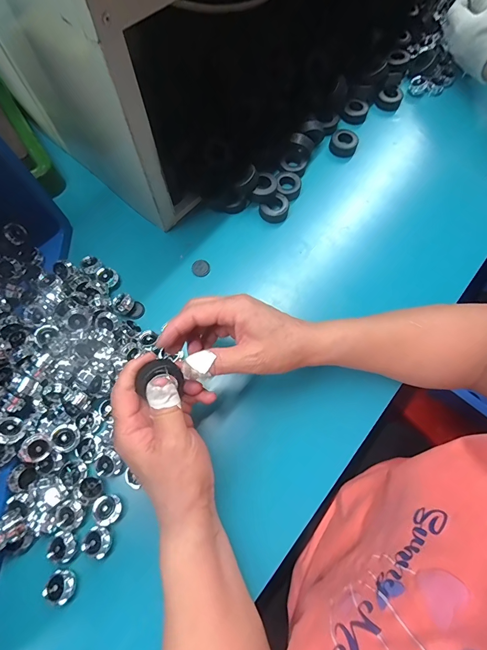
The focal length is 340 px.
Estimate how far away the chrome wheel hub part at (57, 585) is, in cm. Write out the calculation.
Endpoints: (71, 570), (51, 603)
Real size ≈ 3.3 cm
Size in the image = √((71 − 51)² + (603 − 570)²) = 39 px
Depth = focal length × real size / size in the image = 340 × 3.3 / 39 = 28.8 cm
